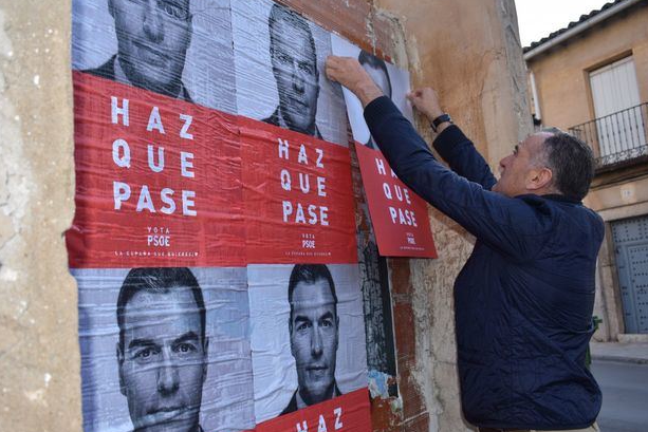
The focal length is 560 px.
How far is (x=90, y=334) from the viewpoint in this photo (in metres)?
1.41

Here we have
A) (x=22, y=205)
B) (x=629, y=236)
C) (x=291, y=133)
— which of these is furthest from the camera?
(x=629, y=236)

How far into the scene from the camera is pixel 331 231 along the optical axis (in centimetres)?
232

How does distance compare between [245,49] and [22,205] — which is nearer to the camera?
[22,205]

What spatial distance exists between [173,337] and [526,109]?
2.28 meters

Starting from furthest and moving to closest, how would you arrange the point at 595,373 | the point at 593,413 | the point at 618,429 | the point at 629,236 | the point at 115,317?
1. the point at 629,236
2. the point at 595,373
3. the point at 618,429
4. the point at 593,413
5. the point at 115,317

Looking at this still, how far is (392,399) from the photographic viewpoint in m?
2.57

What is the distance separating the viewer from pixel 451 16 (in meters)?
3.07

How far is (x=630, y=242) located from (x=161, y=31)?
1269cm

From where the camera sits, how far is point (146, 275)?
5.16 feet

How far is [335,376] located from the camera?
7.33 feet

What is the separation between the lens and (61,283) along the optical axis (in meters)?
1.08

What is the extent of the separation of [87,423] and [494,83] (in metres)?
2.42

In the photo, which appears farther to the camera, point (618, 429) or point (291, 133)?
point (618, 429)

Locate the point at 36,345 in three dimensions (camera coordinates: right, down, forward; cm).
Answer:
(-53, 24, 104)

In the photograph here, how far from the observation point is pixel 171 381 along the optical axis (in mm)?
1587

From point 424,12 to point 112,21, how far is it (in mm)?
2008

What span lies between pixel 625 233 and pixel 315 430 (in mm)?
12196

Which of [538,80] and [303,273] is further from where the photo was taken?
[538,80]

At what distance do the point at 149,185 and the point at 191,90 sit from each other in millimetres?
381

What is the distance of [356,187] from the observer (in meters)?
2.54

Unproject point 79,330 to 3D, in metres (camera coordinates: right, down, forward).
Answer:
(-0.61, 0.29, 1.40)

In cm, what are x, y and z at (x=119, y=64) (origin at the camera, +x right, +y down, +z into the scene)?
(-59, -43, 161)
